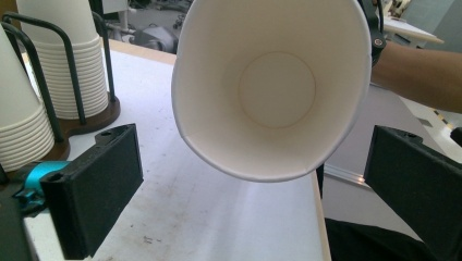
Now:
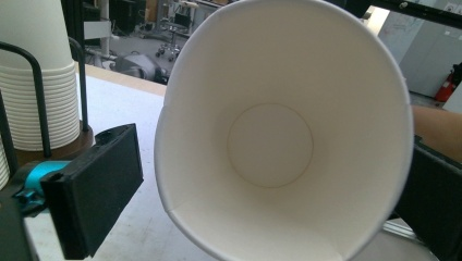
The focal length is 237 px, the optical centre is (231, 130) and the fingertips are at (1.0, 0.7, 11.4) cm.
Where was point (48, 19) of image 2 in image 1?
out of view
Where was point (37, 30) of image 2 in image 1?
[64, 6]
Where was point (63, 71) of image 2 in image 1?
[90, 44]
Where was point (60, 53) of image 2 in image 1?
[85, 27]
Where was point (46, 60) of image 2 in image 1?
[73, 34]
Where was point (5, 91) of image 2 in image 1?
[43, 65]
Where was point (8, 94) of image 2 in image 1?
[45, 67]
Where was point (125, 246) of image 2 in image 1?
[155, 199]
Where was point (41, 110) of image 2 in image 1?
[75, 82]
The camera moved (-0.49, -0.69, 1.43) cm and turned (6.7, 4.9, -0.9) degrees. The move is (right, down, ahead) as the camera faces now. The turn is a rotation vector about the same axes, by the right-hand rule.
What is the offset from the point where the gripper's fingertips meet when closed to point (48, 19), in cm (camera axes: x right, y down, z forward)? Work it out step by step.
Same point in image 1: out of view, so can't triangulate
Depth by eye ≈ 22.8 cm
Right of the camera ≈ -17.8 cm
Down from the camera ≈ -10.9 cm
From the fingertips = (right, down, depth) − fingertips = (-17.8, -10.9, 22.8) − (1.0, 0.7, 11.4) = (-18.8, -11.6, 11.4) cm
Between the fingers? no
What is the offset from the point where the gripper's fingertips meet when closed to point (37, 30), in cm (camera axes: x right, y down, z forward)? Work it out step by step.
Same point in image 1: (64, 6)
Lens distortion: small
With the camera's turn undone = (64, 6) rotated by (-6.7, -4.9, 0.9) degrees = (44, 30)
Disparity in x = 44 − 37 = 7 px, too small to triangulate
Depth by eye ≈ 22.2 cm
Right of the camera = (x − centre x) × depth / focal length = (37 − 231) × 22.2 / 237 = -18.2 cm
Down from the camera = (y − centre y) × depth / focal length = (30 − 130) × 22.2 / 237 = -9.4 cm
From the fingertips = (right, down, depth) − fingertips = (-18.2, -9.4, 22.2) − (1.0, 0.7, 11.4) = (-19.2, -10.1, 10.8) cm
Between the fingers? no
